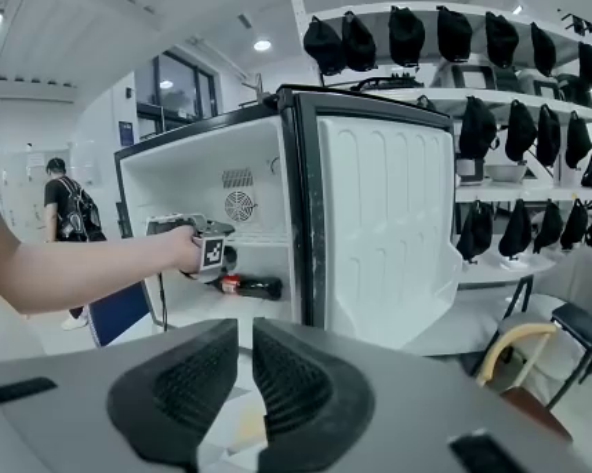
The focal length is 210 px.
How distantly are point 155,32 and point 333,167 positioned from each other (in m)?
2.46

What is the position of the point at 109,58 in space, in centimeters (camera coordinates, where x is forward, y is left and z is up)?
(124.3, 198.8, 203.7)

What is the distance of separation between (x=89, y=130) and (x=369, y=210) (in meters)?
3.91

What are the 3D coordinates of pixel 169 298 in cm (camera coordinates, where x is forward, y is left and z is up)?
(48.3, 33.2, -17.6)

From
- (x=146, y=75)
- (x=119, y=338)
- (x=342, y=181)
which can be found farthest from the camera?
(x=146, y=75)

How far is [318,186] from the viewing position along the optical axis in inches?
9.44

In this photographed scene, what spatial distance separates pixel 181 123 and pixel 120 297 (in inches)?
198.98

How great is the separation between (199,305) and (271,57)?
5.63m

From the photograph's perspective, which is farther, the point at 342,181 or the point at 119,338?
the point at 119,338

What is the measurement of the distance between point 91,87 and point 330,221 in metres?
3.64

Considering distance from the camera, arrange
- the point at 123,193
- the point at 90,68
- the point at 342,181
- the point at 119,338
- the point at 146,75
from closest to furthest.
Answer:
1. the point at 342,181
2. the point at 123,193
3. the point at 119,338
4. the point at 90,68
5. the point at 146,75

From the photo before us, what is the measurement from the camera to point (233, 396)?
328 millimetres

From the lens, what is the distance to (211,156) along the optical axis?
498mm

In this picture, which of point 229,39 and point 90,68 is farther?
point 229,39

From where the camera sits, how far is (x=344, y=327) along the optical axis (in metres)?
0.29

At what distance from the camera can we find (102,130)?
7.093 ft

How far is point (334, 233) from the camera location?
261 millimetres

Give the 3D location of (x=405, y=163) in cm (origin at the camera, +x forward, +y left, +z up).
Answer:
(32.8, -18.4, 11.5)

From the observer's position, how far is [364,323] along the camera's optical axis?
368mm

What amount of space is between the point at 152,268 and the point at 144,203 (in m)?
0.26

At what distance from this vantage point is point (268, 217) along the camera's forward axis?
0.52m

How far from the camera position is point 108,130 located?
2260mm
